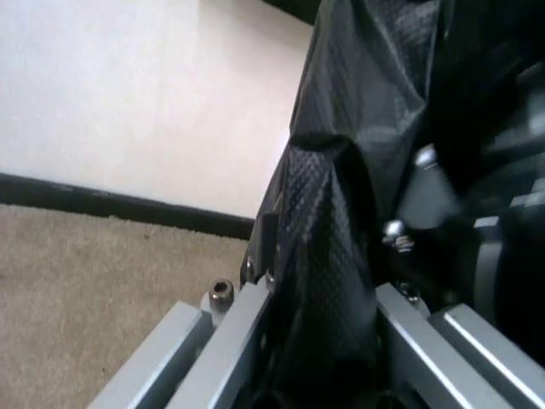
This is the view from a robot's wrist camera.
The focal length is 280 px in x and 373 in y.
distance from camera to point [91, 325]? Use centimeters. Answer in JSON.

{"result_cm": 45.7}

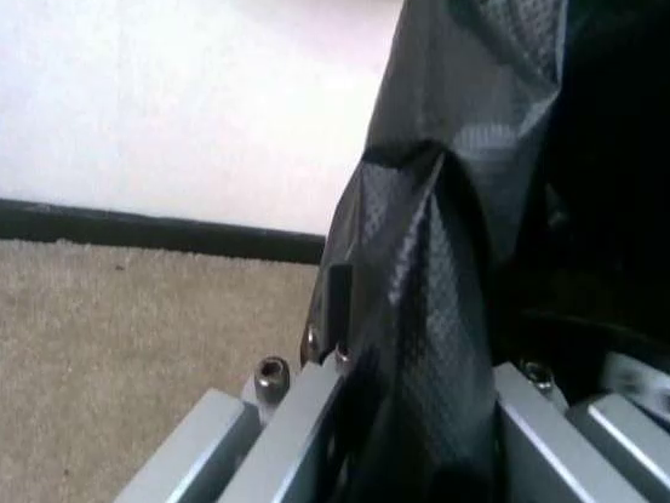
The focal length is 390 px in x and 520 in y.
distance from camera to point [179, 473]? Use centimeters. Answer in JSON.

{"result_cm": 6.8}

